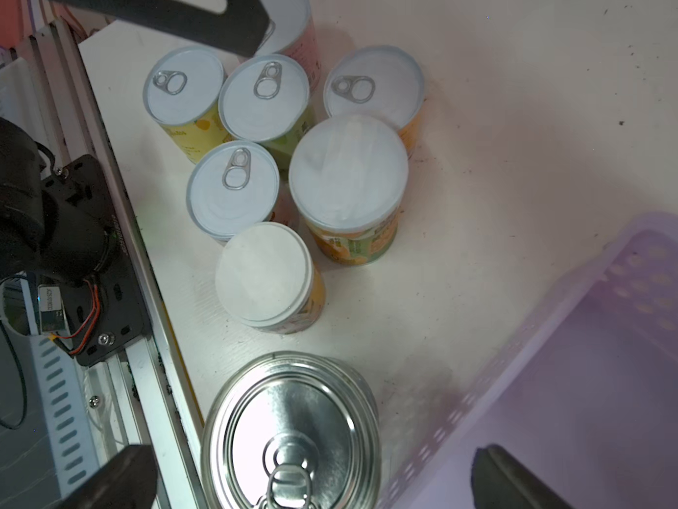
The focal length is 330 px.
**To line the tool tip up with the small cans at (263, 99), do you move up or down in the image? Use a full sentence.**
For pointing at the small cans at (263, 99), the required shift in the wrist image is up.

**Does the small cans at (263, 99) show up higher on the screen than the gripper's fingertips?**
Yes.

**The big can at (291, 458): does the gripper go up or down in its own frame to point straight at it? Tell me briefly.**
Move the gripper down.

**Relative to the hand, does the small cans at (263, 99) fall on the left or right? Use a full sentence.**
Aligning the TCP with the small cans at (263, 99) requires a shift to the left.

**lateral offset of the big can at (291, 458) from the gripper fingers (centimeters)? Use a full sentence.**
To be in line with the big can at (291, 458), the fingertips should slide 1.4 cm to the left.

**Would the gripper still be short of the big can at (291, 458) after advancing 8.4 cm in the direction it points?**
No

